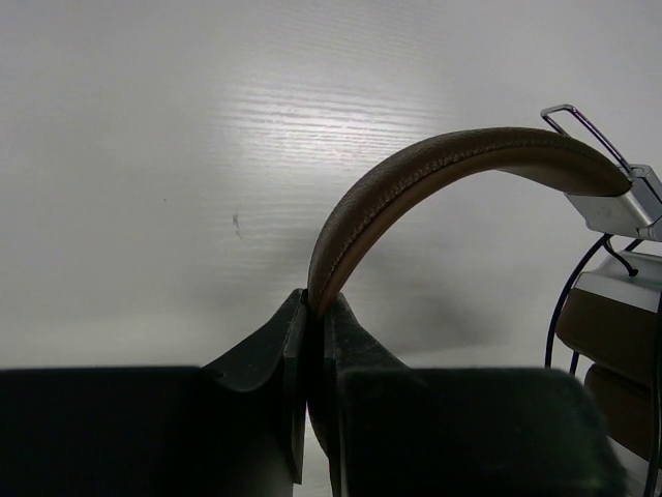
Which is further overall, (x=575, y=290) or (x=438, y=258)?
(x=438, y=258)

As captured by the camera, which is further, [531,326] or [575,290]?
[531,326]

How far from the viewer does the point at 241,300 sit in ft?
0.730

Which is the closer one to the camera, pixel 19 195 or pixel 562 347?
pixel 19 195

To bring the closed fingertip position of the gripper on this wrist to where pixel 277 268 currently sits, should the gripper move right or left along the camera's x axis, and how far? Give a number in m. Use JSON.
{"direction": "left", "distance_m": 0.026}

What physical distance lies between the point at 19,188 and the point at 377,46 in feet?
0.675

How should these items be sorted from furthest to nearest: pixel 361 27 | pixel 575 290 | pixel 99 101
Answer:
pixel 361 27
pixel 99 101
pixel 575 290

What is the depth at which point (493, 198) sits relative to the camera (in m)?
0.270

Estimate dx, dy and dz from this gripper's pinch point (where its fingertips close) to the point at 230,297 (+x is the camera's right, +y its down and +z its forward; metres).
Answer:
(-0.051, 0.007, 0.071)

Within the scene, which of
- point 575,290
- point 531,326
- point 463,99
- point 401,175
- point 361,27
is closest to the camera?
point 401,175

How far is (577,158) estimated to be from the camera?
122 mm

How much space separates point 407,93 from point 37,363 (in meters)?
0.249

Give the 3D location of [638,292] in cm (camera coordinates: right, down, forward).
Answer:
(11.2, 1.4, 14.8)

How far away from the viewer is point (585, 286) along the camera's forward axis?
167 millimetres

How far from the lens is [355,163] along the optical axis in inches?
9.45

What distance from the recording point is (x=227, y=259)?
8.65 inches

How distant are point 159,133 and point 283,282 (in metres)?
0.102

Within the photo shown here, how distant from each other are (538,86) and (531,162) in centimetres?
19.9

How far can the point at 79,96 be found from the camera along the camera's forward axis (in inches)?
7.73

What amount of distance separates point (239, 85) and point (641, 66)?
1.002ft

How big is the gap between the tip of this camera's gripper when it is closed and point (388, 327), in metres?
0.111

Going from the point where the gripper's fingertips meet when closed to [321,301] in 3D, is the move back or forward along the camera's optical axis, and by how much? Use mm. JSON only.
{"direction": "back", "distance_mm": 29}

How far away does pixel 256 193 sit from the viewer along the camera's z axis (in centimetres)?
22.3

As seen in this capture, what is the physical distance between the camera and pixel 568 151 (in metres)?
0.121

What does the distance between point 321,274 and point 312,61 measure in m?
0.161

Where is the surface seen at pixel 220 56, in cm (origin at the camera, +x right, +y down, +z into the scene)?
(-6.1, -10.6, 21.6)

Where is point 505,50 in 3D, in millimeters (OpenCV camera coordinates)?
(115, -137, 270)
